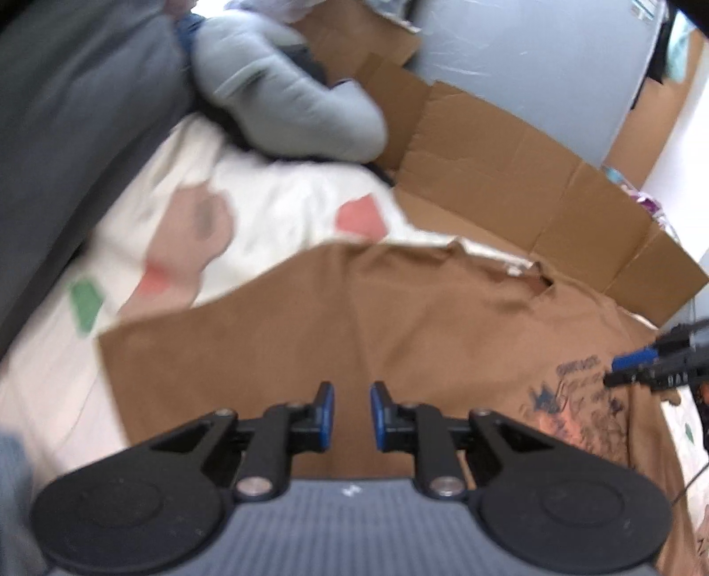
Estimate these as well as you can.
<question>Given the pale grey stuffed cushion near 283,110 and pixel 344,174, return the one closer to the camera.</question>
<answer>the pale grey stuffed cushion near 283,110</answer>
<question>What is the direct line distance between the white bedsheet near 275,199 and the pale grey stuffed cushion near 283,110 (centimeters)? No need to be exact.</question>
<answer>9 centimeters</answer>
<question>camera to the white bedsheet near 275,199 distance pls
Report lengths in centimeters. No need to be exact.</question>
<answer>28 centimeters</answer>
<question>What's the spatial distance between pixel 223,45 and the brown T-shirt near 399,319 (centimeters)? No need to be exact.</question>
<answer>33 centimeters</answer>
